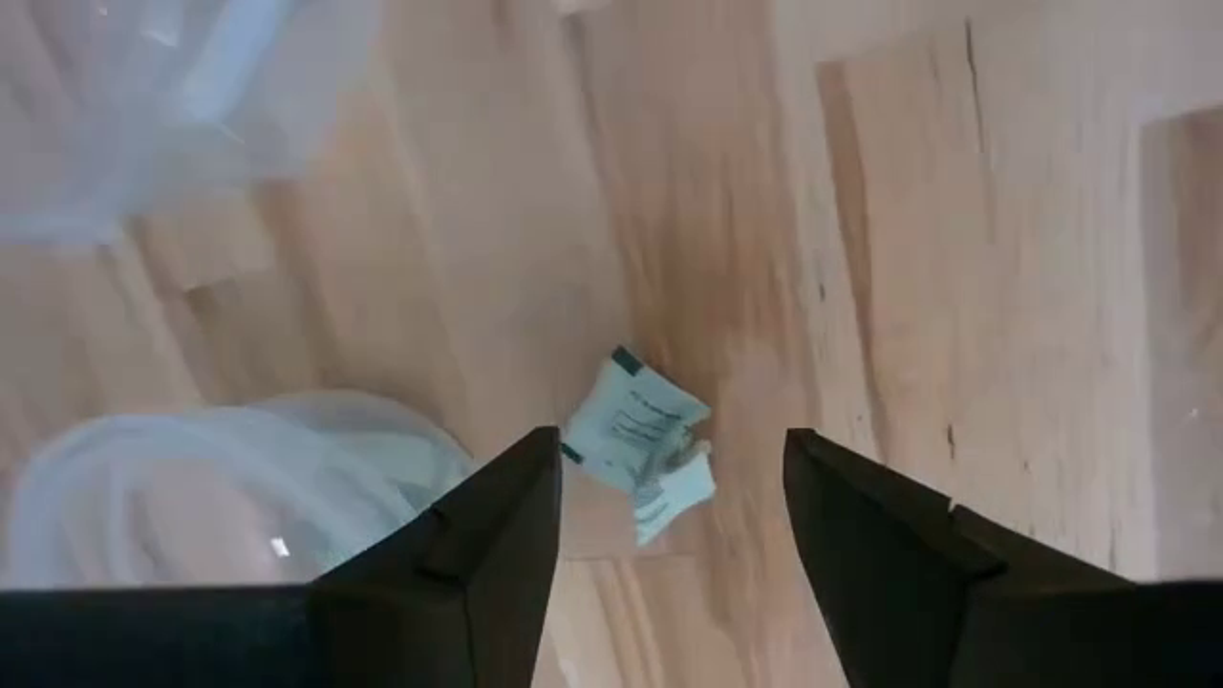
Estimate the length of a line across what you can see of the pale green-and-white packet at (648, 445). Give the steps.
Real span ≈ 3.4 cm
Endpoints: (594, 382), (697, 503)
Span in the image = √((697 − 594)² + (503 − 382)²) = 159 px
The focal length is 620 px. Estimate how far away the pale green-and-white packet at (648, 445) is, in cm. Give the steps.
Distance = focal length × real span / span in the image = 620 × 3.4 / 159 = 13.3 cm
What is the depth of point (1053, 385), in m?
0.11
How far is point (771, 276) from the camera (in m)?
0.12
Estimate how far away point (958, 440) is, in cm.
11.5
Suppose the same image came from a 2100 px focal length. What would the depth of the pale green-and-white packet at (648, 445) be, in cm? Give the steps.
Distance = focal length × real span / span in the image = 2100 × 3.4 / 159 = 44.9 cm
